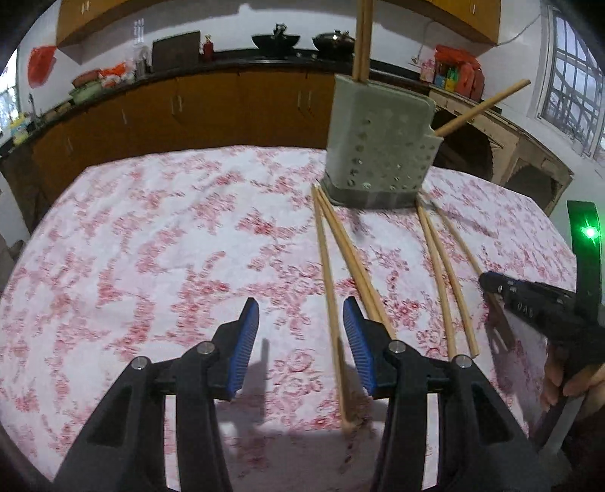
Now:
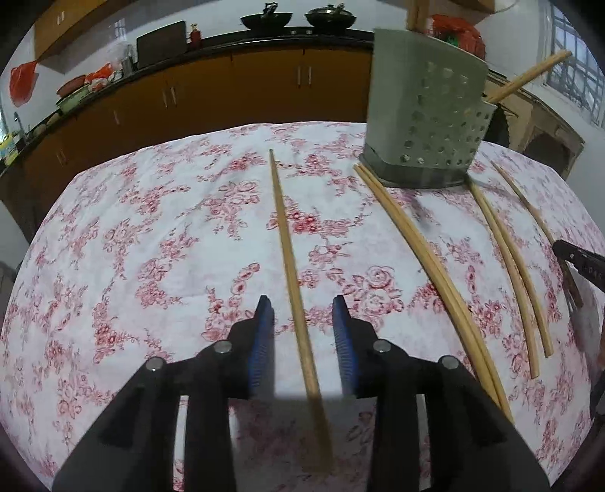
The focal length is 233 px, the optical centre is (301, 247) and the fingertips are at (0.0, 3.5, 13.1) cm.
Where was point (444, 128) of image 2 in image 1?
[387, 159]
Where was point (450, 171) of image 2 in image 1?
[395, 195]
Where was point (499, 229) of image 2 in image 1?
[435, 244]
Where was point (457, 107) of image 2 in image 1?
[398, 142]
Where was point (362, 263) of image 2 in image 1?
[298, 258]
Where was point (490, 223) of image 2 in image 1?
[428, 239]
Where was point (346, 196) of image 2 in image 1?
[300, 210]
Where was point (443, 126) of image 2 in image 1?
[386, 157]
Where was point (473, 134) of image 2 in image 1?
[417, 164]
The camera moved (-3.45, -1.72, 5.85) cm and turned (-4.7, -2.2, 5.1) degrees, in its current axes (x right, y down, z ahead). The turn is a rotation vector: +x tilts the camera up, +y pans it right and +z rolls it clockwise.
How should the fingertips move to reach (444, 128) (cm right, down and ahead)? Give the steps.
Match in image 1: (387, 159)
Lens distortion: too large to triangulate
Estimated depth ≈ 15.4 cm
Right of the camera ≈ 12.3 cm
Down from the camera ≈ -10.2 cm
Offset = (right, down, depth) − fingertips = (12.3, -10.2, 15.4) − (0.0, 3.5, 13.1) = (12.3, -13.7, 2.3) cm
Between the fingers? no
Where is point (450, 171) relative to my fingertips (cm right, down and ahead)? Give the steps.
Match in image 1: (395, 195)
Lens distortion: too large to triangulate
Estimated depth ≈ 19.4 cm
Right of the camera ≈ 15.3 cm
Down from the camera ≈ -7.8 cm
Offset = (right, down, depth) − fingertips = (15.3, -7.8, 19.4) − (0.0, 3.5, 13.1) = (15.3, -11.3, 6.3) cm
Between the fingers? no
